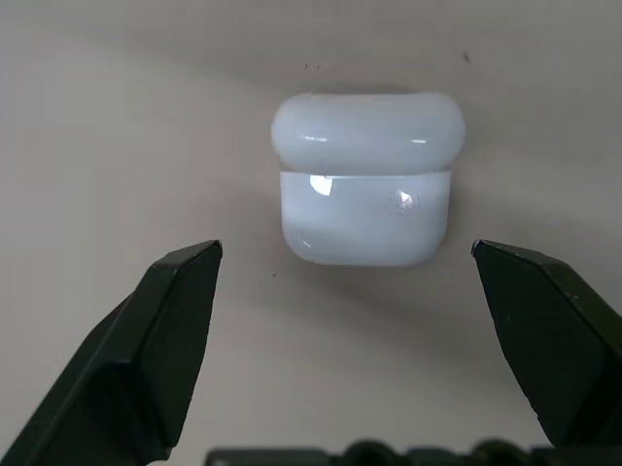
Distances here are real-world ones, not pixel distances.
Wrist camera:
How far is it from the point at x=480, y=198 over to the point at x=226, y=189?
7.7 centimetres
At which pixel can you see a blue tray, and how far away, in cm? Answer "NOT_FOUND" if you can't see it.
NOT_FOUND
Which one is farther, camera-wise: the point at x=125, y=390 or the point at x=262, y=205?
the point at x=262, y=205
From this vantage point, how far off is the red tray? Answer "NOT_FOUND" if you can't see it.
NOT_FOUND
